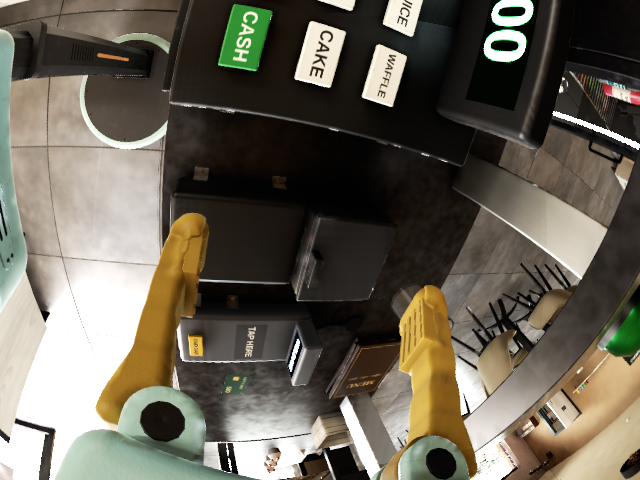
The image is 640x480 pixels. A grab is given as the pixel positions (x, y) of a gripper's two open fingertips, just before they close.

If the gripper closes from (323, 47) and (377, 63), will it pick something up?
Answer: No

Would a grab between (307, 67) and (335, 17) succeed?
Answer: No

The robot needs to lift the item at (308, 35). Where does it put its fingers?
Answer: [[286, 46], [347, 63]]

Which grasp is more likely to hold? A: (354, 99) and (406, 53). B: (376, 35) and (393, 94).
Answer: A

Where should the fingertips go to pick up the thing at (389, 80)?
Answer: [[355, 65], [406, 85]]

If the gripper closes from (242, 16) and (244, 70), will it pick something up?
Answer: No

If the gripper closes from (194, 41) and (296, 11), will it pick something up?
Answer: Yes

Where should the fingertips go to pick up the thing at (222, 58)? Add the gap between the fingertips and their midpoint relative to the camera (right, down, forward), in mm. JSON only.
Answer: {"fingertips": [[211, 33], [277, 44]], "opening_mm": 52, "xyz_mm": [-56, -151, 175]}

